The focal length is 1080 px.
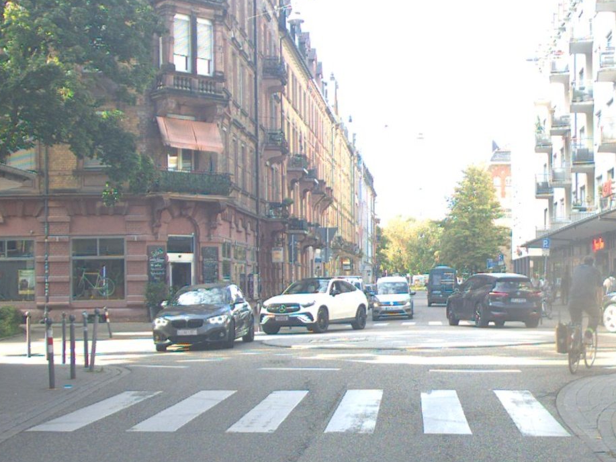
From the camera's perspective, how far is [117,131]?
36.9 meters

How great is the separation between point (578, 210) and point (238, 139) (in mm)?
15687

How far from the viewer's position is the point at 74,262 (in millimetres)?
41269

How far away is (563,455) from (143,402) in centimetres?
616

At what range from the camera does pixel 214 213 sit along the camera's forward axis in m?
42.4

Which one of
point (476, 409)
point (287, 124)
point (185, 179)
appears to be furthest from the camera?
point (287, 124)

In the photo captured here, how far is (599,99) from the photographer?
156ft

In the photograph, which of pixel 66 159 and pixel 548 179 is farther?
pixel 548 179

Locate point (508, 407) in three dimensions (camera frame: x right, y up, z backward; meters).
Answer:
(2.37, -2.01, -12.68)

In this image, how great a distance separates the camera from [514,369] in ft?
57.9

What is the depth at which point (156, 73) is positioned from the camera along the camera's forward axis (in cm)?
3625

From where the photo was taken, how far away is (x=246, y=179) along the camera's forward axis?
1981 inches

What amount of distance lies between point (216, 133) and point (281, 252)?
1558cm

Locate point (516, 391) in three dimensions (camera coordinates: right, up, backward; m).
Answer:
(2.77, -2.06, -14.26)

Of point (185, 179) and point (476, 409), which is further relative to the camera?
point (185, 179)

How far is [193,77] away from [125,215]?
5.47 meters

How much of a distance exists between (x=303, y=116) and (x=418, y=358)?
5719 centimetres

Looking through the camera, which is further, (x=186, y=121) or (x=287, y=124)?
(x=287, y=124)

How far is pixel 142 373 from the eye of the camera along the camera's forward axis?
18428 mm

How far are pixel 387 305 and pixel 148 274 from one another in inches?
420

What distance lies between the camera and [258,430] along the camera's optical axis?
36.1ft

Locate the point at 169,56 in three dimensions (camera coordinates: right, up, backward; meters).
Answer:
(-4.94, 6.01, -40.63)

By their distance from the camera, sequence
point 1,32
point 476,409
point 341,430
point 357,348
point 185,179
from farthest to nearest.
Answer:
point 185,179
point 1,32
point 357,348
point 476,409
point 341,430
